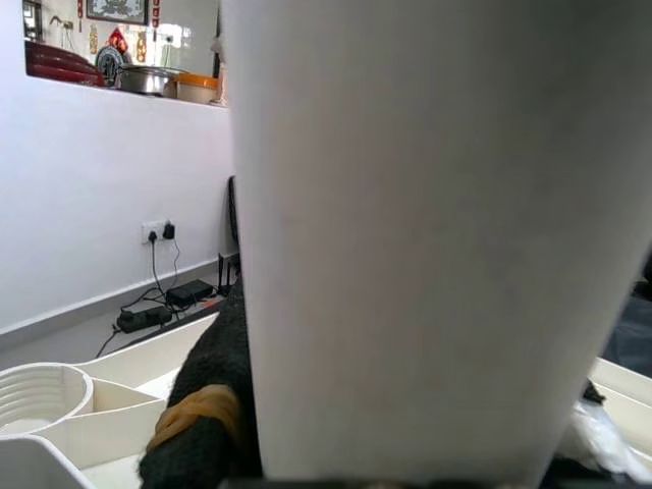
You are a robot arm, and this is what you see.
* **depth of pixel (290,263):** 57 mm
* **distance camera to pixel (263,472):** 74 mm
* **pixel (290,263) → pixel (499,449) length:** 45 mm
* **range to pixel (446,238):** 52 mm
